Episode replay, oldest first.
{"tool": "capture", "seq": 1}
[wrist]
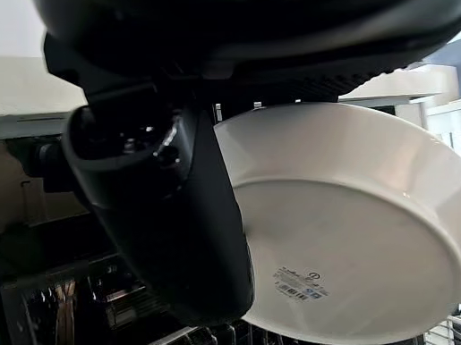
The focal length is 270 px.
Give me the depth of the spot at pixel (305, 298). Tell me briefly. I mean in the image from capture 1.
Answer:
Roughly 5.1 inches.
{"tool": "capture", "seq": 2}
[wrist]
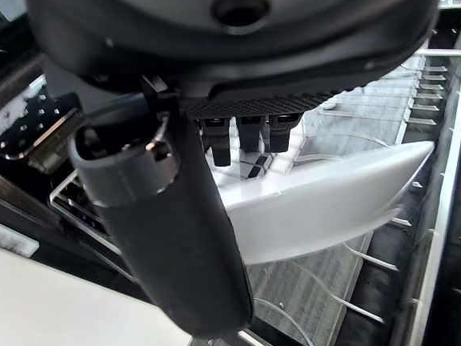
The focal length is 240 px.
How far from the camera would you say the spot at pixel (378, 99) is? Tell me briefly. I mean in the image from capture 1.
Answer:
Close to 14.3 inches.
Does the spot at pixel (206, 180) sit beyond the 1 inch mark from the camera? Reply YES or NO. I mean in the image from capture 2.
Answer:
YES
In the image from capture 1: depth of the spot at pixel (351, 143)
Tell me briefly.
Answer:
Somewhere near 3.4 inches.
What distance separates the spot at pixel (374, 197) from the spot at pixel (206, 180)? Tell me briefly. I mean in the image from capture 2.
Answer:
About 4.9 inches apart.
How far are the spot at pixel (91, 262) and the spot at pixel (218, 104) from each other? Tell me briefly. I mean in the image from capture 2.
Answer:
Approximately 11.4 inches.
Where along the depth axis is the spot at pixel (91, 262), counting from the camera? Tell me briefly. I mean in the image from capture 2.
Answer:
Looks like 10.8 inches.
